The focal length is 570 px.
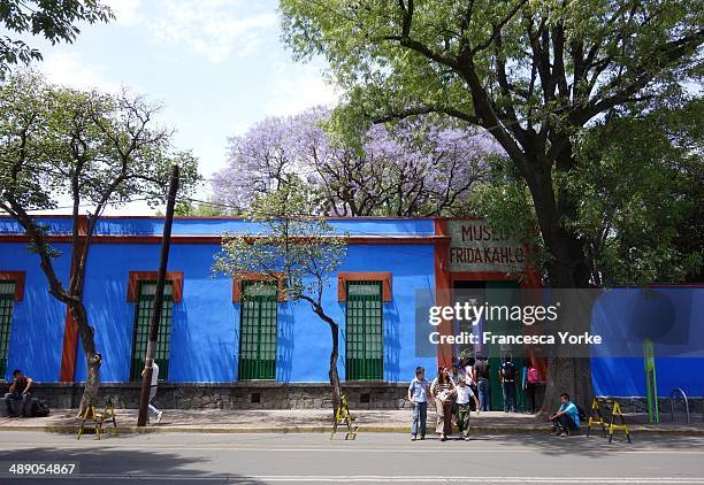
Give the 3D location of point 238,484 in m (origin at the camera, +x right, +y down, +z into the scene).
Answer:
(-1.44, 3.08, 7.27)

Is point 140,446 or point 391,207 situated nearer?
point 140,446

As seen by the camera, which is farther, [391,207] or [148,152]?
[391,207]

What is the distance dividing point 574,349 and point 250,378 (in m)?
9.03

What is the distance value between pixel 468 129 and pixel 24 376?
15.8 meters

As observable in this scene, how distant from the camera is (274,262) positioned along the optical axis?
1509cm

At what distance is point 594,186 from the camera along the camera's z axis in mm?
13469

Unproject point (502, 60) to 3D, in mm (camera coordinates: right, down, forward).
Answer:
(3595, -4366, 13672)

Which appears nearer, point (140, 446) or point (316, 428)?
point (140, 446)

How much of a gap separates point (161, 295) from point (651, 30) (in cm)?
1280

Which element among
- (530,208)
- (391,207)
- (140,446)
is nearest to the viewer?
(140,446)

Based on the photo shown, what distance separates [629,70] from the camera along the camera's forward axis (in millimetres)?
12969

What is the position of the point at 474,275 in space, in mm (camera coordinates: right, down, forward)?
(3678, 984, 17141)

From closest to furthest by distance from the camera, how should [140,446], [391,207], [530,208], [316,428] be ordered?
[140,446], [316,428], [530,208], [391,207]

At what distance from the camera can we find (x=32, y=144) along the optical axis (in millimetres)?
14492

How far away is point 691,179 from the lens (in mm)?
19141

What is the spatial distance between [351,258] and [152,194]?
5.98 m

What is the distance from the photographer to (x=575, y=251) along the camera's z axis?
14531 millimetres

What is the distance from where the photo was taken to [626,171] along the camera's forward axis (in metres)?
13.3

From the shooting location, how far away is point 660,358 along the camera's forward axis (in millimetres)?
16188

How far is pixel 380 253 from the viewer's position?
17250 millimetres

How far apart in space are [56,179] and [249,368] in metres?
7.53

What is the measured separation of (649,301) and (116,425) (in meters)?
14.7
